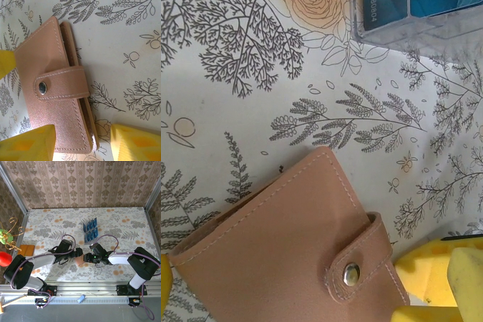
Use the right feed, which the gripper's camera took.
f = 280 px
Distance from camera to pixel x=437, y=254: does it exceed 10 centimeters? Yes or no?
yes
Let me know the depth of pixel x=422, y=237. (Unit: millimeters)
around 187 millimeters
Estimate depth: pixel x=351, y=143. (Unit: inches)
around 5.8 inches
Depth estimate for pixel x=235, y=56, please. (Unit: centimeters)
around 11.1 centimeters
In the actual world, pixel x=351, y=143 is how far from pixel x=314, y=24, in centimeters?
around 6.1 centimeters
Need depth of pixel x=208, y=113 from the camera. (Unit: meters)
around 0.105 meters
